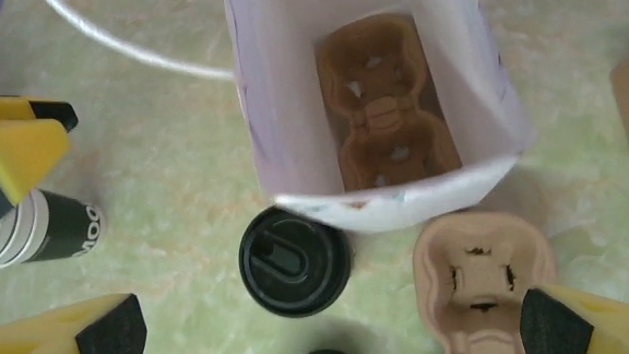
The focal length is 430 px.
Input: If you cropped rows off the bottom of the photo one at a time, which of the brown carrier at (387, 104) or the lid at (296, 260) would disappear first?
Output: The lid.
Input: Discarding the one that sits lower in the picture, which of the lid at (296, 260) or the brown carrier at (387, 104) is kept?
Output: The brown carrier.
